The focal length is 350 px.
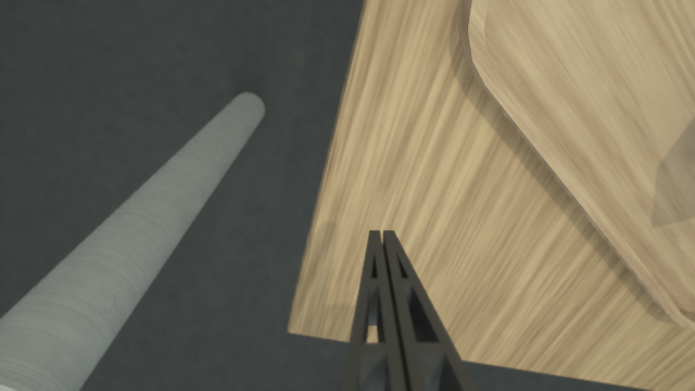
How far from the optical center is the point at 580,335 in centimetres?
25.8

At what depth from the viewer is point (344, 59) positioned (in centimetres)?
94.1

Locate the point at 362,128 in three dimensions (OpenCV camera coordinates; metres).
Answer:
(0.007, -0.034, 0.178)

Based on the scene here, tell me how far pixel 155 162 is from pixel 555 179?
114.9 cm

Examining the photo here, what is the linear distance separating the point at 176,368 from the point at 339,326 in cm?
171.3

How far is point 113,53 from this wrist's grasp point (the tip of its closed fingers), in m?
1.107

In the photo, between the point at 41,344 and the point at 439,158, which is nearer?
the point at 439,158

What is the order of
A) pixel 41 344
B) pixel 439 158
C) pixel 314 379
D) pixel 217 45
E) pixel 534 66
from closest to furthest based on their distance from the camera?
pixel 534 66 < pixel 439 158 < pixel 41 344 < pixel 217 45 < pixel 314 379

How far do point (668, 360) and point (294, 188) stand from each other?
0.975m

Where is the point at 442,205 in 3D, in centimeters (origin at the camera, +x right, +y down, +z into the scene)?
(5.5, 0.6, 20.1)

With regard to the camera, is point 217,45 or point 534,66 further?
point 217,45

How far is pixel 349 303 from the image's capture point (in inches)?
9.45

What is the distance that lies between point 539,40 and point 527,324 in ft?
0.633

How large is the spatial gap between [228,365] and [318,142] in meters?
1.171

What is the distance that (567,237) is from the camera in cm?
21.3

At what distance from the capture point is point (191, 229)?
121.8 cm

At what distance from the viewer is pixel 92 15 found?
886 millimetres

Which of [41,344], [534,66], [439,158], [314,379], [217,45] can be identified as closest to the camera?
[534,66]

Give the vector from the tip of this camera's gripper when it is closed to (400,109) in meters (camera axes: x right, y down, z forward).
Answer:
(0.015, -0.058, 0.059)

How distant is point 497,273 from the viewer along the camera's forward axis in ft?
0.745

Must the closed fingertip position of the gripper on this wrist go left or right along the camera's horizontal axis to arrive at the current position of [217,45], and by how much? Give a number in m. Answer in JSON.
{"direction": "left", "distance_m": 0.353}

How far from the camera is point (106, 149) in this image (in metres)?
1.067

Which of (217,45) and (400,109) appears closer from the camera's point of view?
(400,109)

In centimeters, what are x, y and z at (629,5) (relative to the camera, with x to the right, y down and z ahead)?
(12.0, -8.0, 14.8)

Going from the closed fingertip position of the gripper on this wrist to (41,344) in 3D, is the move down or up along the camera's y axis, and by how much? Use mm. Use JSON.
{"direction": "down", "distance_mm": 107}

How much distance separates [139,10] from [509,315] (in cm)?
105.5

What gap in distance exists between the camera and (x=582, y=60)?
0.159 m
